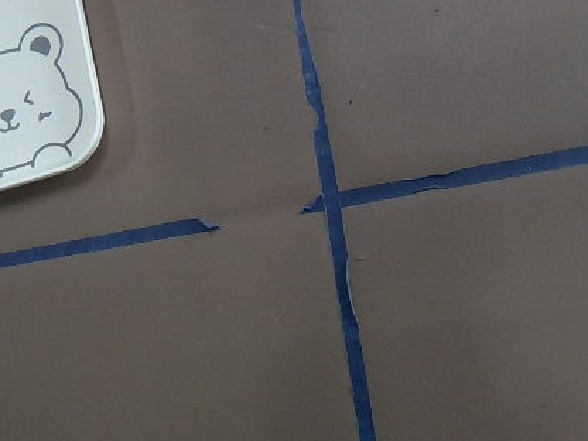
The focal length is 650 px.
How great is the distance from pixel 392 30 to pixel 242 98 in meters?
0.101

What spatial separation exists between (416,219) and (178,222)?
0.149 m

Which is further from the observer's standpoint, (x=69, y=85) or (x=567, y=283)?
(x=69, y=85)

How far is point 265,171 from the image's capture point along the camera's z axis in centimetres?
40.6

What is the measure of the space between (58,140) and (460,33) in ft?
0.881

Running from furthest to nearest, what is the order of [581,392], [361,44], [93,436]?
[93,436] > [361,44] > [581,392]

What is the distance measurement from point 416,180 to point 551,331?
112 millimetres

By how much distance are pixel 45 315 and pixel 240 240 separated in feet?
0.474

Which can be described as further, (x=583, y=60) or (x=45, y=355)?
(x=45, y=355)

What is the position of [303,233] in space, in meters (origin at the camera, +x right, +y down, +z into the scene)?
(0.006, 0.008, 0.398)

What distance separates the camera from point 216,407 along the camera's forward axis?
405 millimetres

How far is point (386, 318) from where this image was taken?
384 millimetres

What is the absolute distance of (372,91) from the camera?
0.393 meters

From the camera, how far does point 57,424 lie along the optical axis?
429mm

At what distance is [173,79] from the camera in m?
0.423

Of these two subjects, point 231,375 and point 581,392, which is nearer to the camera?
point 581,392

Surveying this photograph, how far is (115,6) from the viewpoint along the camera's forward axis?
43.6 centimetres

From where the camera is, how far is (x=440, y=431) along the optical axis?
0.374 meters

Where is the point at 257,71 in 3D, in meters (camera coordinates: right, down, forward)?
(-0.023, -0.094, 0.410)

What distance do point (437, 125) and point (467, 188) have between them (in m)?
0.041

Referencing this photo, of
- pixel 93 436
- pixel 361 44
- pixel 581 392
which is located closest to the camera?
pixel 581 392

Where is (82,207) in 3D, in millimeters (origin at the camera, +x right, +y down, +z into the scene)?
(-141, -9, 433)

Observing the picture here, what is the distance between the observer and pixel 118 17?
435mm
